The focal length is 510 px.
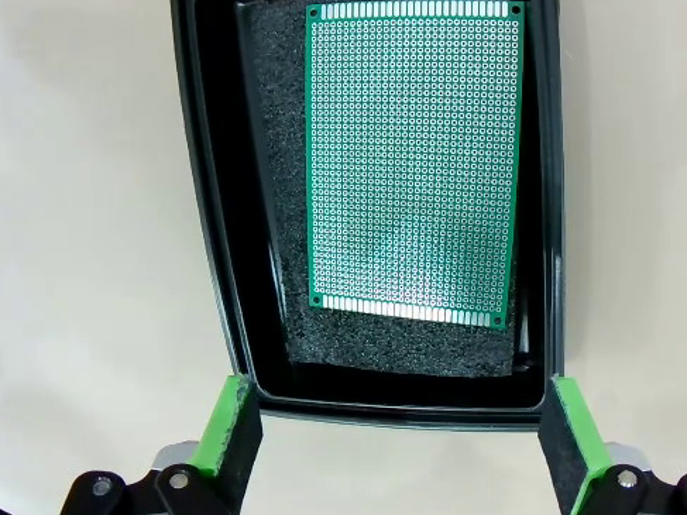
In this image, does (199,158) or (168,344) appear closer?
(199,158)

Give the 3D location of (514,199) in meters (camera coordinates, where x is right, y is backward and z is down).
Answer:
(0.061, -0.175, -0.021)

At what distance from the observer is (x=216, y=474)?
102mm

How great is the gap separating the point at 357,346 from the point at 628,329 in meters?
0.12

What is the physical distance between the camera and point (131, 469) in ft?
1.09

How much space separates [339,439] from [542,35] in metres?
0.21

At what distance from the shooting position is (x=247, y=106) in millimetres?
199

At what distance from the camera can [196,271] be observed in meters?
0.25

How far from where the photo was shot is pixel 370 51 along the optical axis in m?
0.18

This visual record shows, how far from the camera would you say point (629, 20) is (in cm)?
15.1

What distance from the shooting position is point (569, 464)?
104 mm

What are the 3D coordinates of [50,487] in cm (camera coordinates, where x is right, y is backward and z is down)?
(-28.9, -40.2, 22.3)

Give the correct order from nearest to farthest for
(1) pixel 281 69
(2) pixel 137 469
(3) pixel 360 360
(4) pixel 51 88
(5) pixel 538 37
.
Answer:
(5) pixel 538 37
(1) pixel 281 69
(3) pixel 360 360
(4) pixel 51 88
(2) pixel 137 469

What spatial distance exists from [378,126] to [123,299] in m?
0.18

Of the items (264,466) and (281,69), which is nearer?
(281,69)

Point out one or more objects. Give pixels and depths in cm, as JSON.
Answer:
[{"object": "thin green rectangular PCB", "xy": [414, 161], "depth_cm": 18.3}]

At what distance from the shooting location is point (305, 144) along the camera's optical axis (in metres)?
0.20

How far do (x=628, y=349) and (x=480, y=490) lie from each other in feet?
0.35
